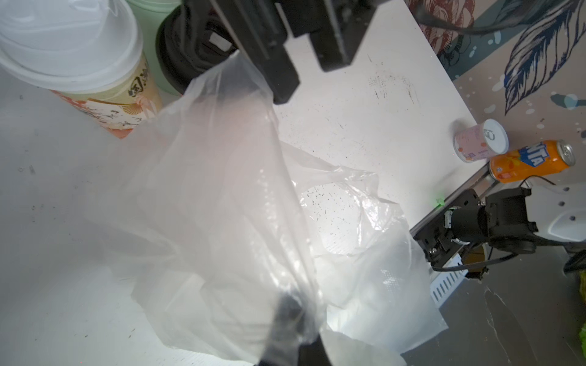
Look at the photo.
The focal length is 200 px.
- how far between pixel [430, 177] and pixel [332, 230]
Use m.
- Approx. 0.264 m
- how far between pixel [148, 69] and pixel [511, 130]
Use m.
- Approx. 0.768 m
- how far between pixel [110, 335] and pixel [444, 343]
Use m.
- Approx. 0.506 m
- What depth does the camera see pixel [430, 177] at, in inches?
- Approx. 17.5 in
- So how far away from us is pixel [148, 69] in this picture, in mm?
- Approx. 193 mm
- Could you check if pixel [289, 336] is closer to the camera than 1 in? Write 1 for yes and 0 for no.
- 0
